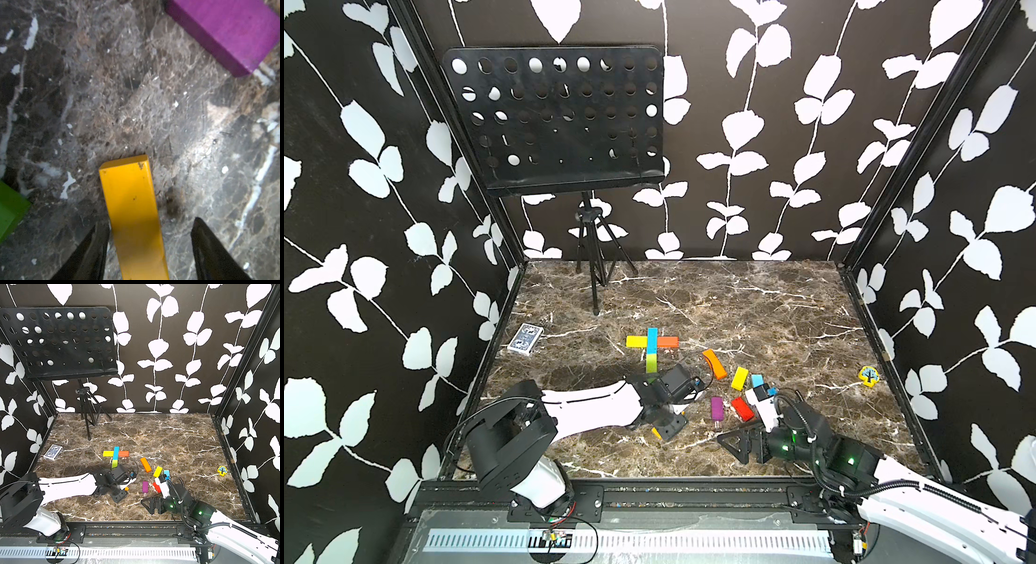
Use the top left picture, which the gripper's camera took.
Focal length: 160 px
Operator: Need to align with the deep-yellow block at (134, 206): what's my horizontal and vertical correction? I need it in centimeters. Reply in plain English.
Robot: To point right at the deep-yellow block at (134, 206), I need to shift 0.8 centimeters left and 1.2 centimeters up.
